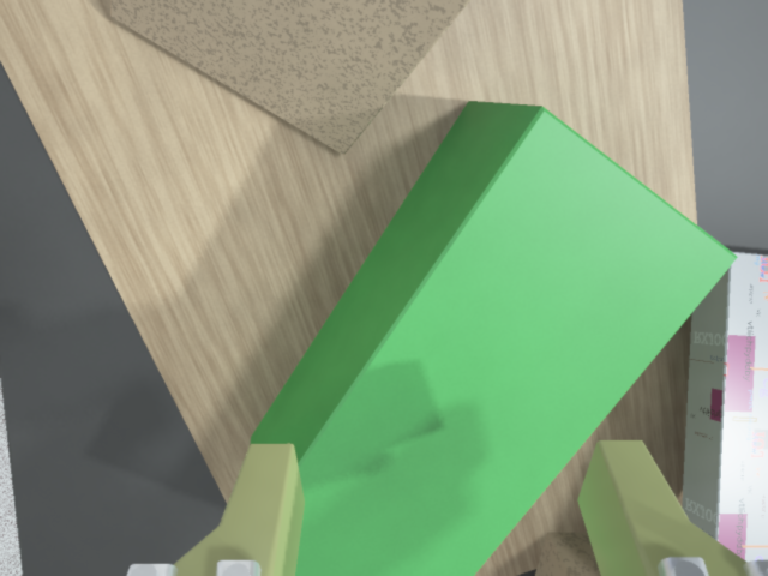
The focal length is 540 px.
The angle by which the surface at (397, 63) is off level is 54°.
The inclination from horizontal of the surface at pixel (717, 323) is 90°.
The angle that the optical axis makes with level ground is 68°.
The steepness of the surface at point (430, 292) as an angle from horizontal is 0°.
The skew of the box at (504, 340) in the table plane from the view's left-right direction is 57°.
